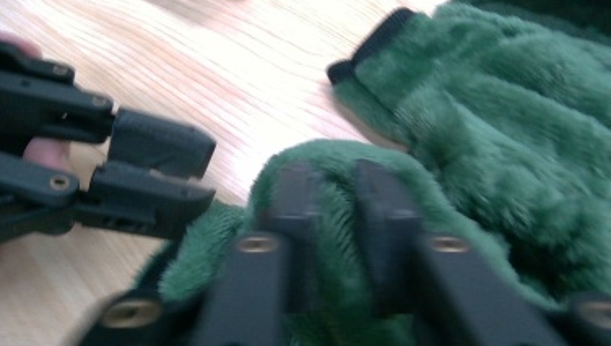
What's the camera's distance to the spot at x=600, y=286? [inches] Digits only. 3.4
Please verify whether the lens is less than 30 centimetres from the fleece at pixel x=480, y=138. Yes.
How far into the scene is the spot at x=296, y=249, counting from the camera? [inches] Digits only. 3.0
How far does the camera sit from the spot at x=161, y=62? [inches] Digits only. 8.7
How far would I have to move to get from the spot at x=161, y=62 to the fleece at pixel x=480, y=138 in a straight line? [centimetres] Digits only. 19.1
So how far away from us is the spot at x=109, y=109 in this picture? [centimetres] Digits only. 14.0
